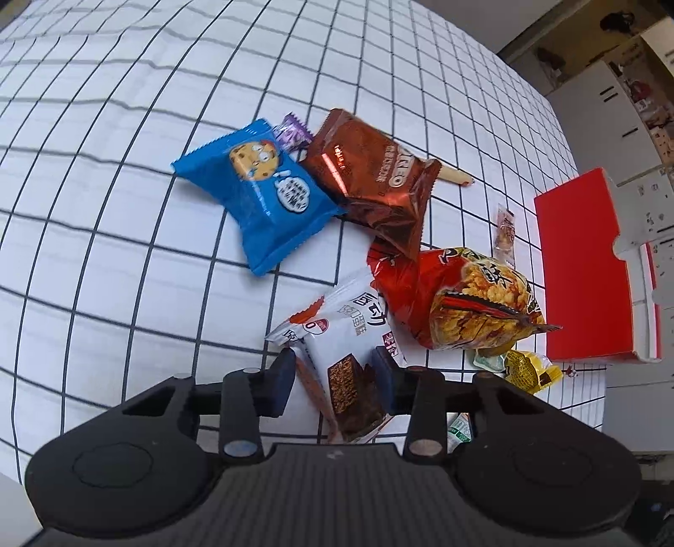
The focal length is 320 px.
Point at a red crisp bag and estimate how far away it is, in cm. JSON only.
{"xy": [459, 302], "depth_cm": 13.4}
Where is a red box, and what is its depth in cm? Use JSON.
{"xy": [589, 269], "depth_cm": 24.2}
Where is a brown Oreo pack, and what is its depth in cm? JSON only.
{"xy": [374, 181], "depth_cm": 17.2}
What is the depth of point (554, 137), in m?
0.433
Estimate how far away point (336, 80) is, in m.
0.233
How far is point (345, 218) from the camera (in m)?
0.205
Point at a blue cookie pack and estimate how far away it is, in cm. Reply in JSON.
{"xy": [260, 197], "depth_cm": 14.6}
